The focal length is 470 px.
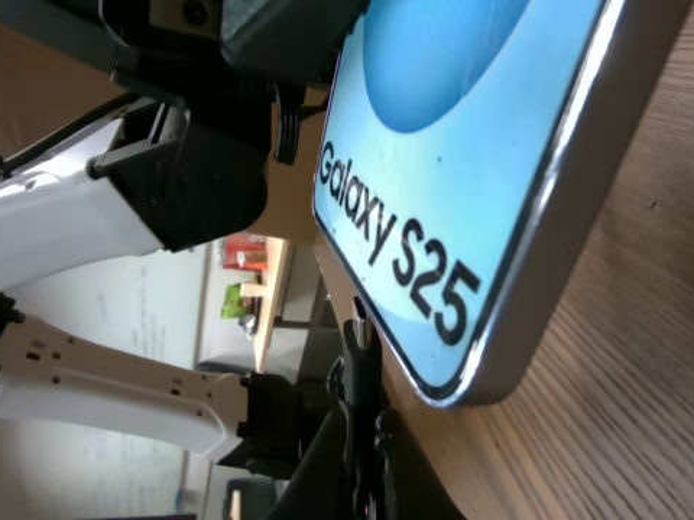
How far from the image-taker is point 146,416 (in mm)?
373

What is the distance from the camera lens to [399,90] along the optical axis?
0.066m

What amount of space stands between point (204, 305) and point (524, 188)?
2.522m

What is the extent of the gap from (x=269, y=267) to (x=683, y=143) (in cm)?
207.5

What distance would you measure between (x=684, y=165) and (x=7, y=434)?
3.328 meters

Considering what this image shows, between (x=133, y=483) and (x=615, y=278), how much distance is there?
3.353m

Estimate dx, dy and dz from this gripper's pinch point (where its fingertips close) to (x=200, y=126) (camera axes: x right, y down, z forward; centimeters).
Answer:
(-6.4, -8.9, 9.8)

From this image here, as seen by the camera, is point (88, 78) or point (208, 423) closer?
point (208, 423)

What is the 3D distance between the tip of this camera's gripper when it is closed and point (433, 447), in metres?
0.333

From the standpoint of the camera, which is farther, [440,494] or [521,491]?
[521,491]

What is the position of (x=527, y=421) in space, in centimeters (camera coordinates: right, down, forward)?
(11.2, 10.0, 28.6)

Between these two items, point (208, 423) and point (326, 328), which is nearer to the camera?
point (208, 423)

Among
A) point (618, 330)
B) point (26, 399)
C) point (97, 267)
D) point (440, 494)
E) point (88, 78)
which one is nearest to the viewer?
point (440, 494)

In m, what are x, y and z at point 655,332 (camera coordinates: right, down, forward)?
(0.142, 0.034, 0.208)

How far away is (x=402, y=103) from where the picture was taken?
0.064 meters

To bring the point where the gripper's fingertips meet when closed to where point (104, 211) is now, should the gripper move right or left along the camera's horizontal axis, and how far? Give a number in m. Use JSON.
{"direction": "left", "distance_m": 0.119}

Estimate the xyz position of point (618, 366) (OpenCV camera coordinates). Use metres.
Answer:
(0.135, 0.053, 0.226)

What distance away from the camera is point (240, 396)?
424 millimetres

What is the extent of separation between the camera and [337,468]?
2.67 inches

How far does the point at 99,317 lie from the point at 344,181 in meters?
2.609

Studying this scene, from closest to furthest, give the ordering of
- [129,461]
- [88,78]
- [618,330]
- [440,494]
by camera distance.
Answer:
[440,494] → [618,330] → [88,78] → [129,461]

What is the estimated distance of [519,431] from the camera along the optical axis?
0.954 feet

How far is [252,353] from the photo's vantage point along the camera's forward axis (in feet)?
8.520

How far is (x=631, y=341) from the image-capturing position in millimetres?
220

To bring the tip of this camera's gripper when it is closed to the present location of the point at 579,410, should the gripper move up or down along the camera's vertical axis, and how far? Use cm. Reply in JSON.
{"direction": "down", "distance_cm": 4.7}

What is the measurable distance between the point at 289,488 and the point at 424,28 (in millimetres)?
63

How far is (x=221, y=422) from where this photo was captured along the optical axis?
396mm
